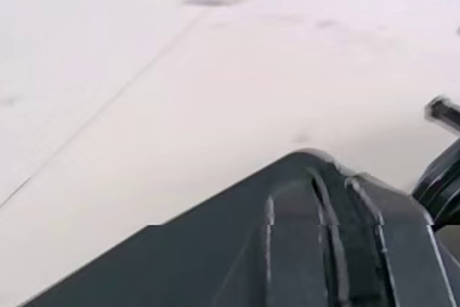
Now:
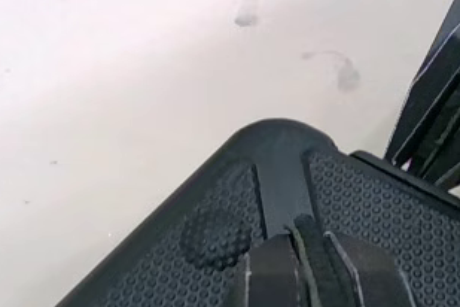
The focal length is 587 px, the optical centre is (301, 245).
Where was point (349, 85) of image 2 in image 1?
hidden
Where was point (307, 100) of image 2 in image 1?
hidden
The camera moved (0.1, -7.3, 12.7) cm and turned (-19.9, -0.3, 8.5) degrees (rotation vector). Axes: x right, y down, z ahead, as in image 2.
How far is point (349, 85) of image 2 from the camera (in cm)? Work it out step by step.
In image 1: hidden, so can't triangulate
Depth ≈ 19.9 cm
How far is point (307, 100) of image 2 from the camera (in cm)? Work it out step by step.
In image 1: hidden, so can't triangulate
Depth ≈ 19.7 cm
